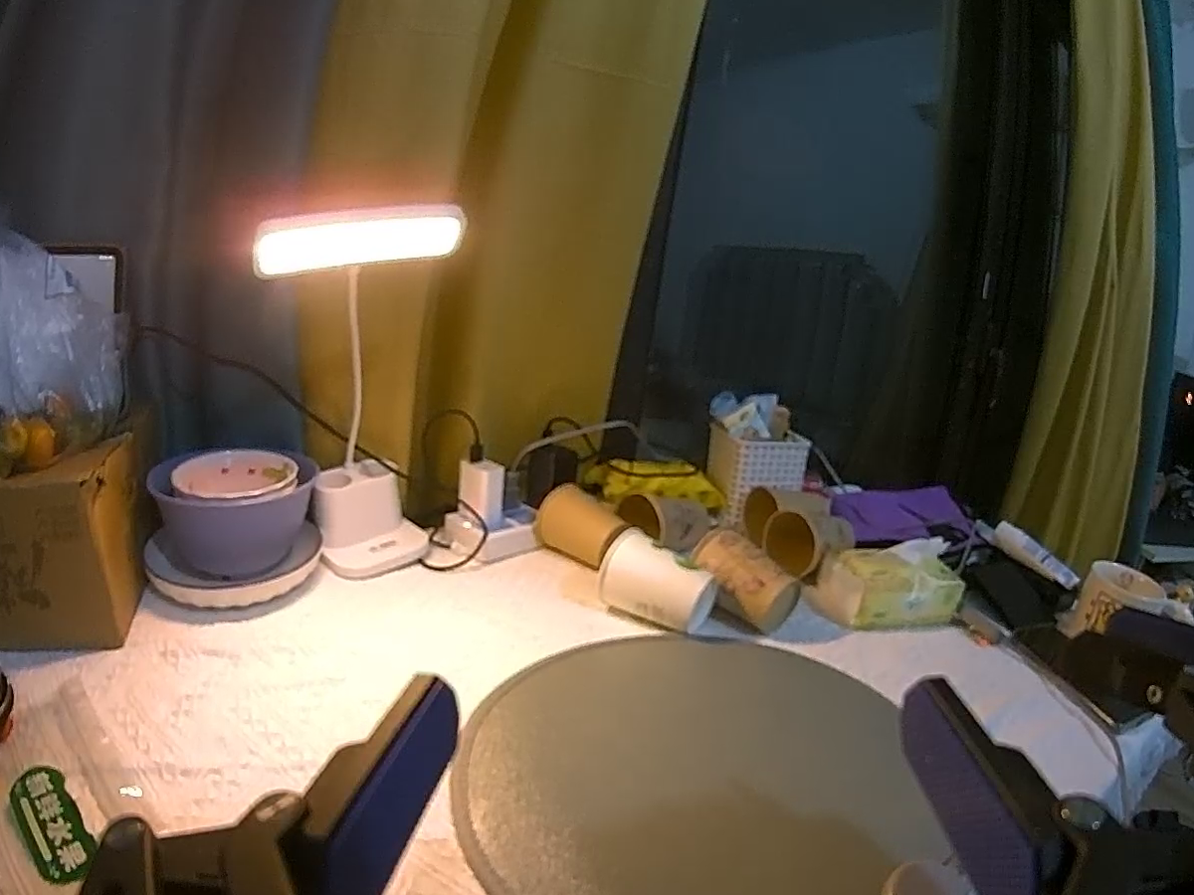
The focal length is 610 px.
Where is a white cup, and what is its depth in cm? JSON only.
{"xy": [642, 581], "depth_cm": 48.9}
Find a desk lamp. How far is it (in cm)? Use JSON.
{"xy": [366, 531], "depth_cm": 52.7}
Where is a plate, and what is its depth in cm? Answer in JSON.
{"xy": [183, 585], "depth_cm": 35.6}
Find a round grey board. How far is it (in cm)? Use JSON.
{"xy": [692, 818], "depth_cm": 30.6}
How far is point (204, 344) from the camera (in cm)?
42.5
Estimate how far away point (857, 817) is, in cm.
31.5
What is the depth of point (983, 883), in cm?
7.7
